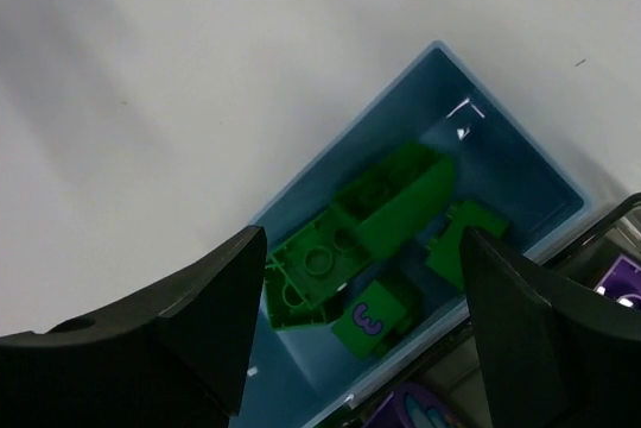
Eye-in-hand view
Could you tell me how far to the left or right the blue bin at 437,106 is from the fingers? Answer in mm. 33 to the right
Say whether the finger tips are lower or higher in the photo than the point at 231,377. higher
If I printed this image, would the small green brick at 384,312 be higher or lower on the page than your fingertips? lower
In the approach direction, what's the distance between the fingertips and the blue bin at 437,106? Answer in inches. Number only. 2.9
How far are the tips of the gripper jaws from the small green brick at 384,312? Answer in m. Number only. 0.064
